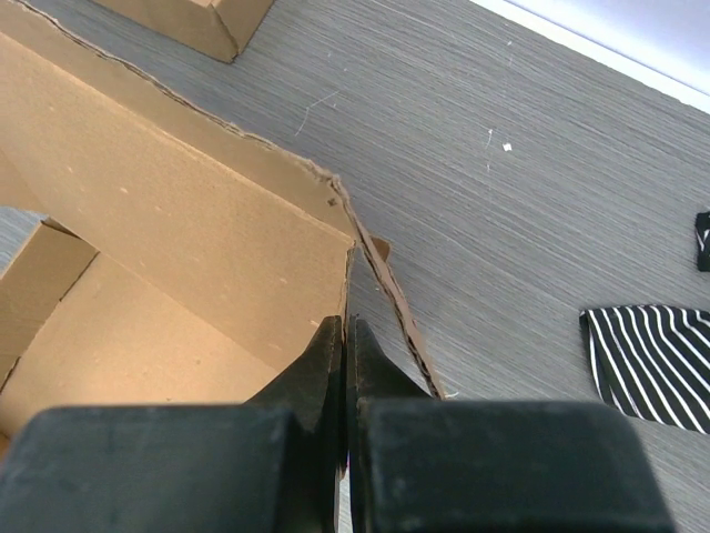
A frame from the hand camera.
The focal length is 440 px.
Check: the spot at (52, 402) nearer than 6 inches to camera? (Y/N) N
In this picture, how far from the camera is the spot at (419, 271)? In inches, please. ~14.1 inches
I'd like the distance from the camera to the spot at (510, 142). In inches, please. ~14.5 inches
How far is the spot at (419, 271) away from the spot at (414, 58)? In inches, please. ~7.5 inches
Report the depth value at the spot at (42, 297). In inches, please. ~13.9 inches
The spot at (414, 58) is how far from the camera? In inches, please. ~15.2 inches
